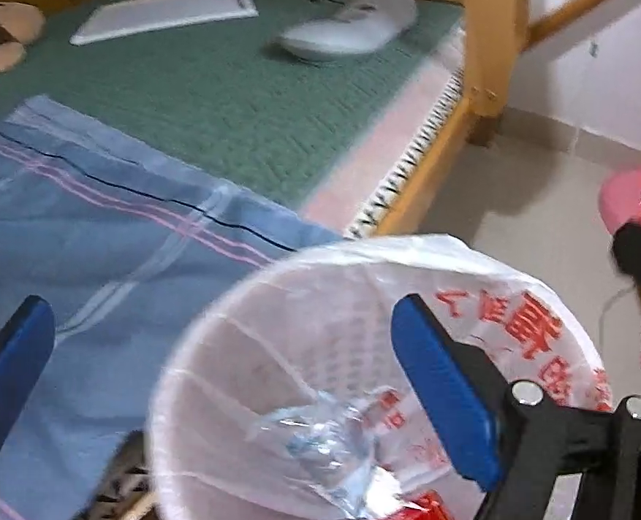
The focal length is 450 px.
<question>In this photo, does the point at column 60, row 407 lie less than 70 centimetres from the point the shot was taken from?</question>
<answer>yes</answer>
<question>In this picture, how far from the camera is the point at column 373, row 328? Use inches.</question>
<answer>I'd say 15.1 inches.</answer>
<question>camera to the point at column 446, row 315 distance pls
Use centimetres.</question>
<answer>That's 35.4 centimetres.</answer>
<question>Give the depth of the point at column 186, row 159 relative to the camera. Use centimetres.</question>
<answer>Roughly 54.9 centimetres.</answer>
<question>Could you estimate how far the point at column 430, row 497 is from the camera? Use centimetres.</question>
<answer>35.6 centimetres, roughly.</answer>
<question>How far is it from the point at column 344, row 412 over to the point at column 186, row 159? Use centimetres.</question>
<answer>~36.7 centimetres</answer>
